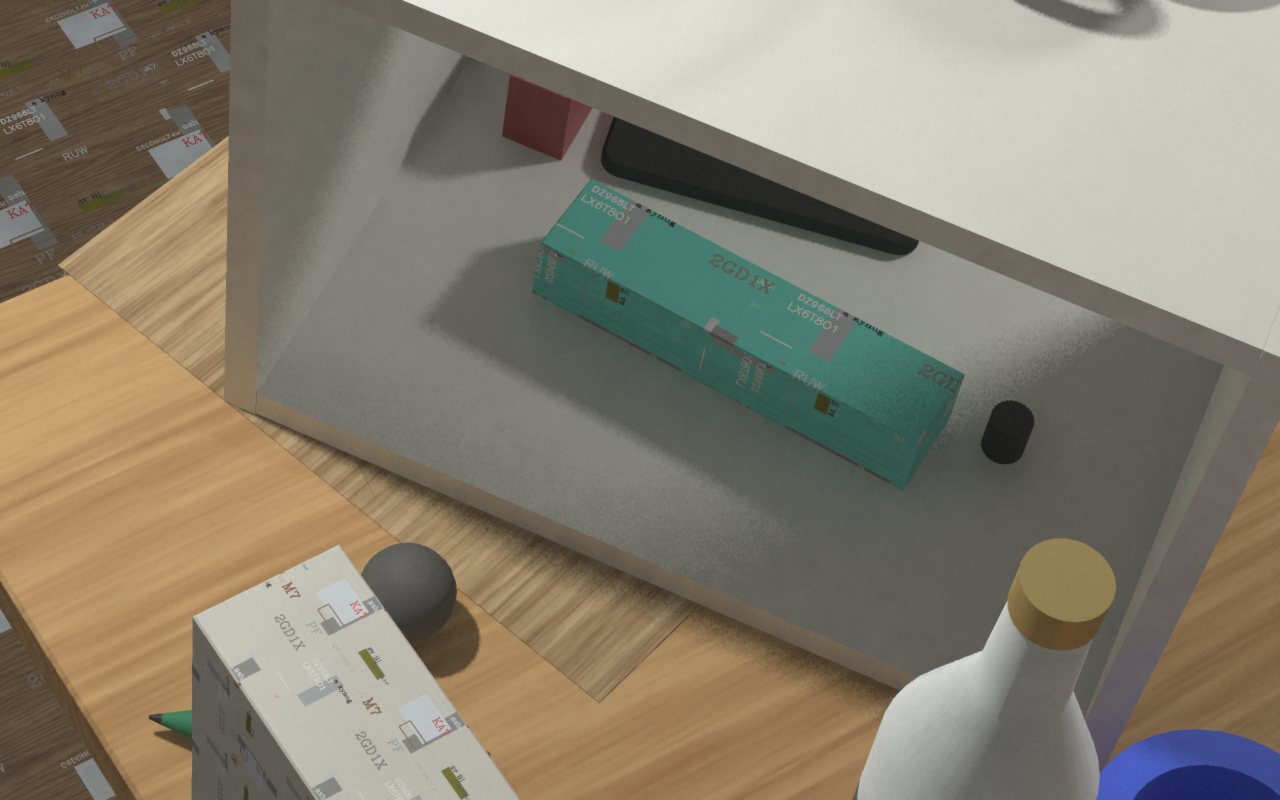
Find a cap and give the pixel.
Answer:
(1007,432)

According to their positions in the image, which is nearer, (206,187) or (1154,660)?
(1154,660)

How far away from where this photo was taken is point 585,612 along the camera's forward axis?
1269mm

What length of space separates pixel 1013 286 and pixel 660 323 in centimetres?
17.2

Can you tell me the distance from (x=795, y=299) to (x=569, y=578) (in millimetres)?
154

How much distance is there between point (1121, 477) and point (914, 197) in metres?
0.316

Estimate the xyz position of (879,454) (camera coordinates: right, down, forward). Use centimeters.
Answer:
(10.0, 2.3, 129.5)

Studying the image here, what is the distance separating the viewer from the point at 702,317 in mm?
1300

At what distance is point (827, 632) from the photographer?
126.0 centimetres

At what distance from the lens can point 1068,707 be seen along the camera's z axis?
99.4 centimetres

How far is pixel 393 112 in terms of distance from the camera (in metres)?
1.323

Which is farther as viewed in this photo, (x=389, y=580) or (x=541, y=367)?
(x=541, y=367)

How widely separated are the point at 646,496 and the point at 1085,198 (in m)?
0.298

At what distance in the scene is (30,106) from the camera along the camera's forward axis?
2.557 m

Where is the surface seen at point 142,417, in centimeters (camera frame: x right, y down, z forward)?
(-20.9, 0.7, 129.9)

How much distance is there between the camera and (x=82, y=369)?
1.310 meters

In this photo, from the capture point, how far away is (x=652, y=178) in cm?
137.8

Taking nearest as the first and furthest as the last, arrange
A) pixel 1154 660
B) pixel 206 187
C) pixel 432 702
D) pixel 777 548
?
1. pixel 432 702
2. pixel 1154 660
3. pixel 777 548
4. pixel 206 187
